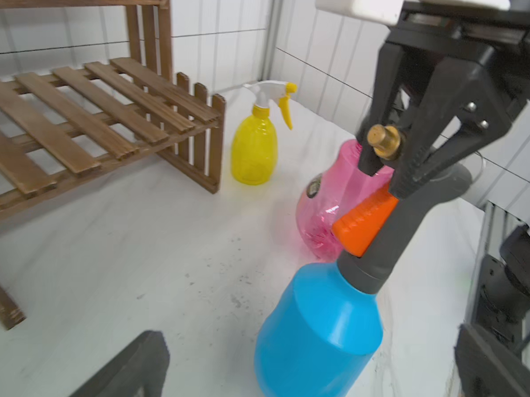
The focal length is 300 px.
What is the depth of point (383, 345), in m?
0.40
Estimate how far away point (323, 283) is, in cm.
24.6
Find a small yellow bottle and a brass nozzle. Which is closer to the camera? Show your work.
Small yellow bottle: at (254, 147), depth ≈ 51.0 cm
Brass nozzle: at (383, 139), depth ≈ 18.7 cm
Comparison: 18.7 < 51.0
Closer: brass nozzle
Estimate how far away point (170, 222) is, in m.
0.45
